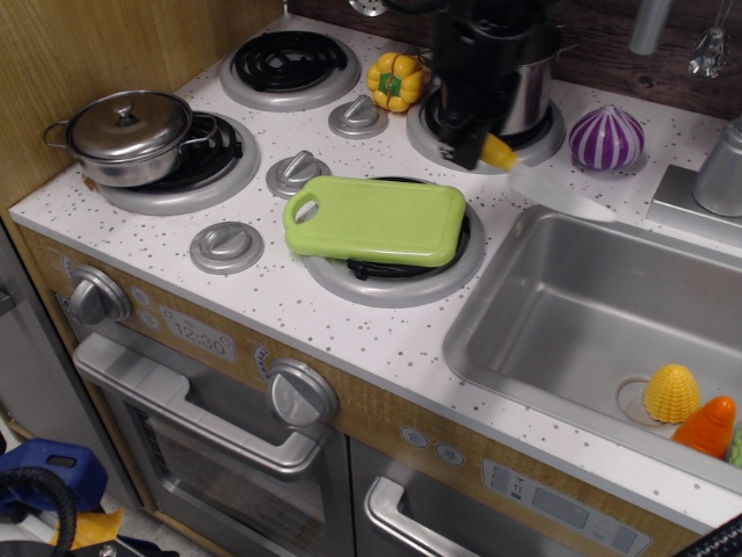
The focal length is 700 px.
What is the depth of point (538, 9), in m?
0.398
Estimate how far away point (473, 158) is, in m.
0.478
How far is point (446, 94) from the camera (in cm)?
44.6
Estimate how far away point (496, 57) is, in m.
0.422
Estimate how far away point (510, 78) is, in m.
0.476
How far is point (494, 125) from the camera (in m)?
0.510
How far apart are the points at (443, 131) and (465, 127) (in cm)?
1.9
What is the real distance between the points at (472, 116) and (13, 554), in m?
0.343
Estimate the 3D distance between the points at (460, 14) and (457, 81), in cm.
4.4
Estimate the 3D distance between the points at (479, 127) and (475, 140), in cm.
1.0
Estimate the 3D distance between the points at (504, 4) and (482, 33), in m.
0.021
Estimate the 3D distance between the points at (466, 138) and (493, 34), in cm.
7.3
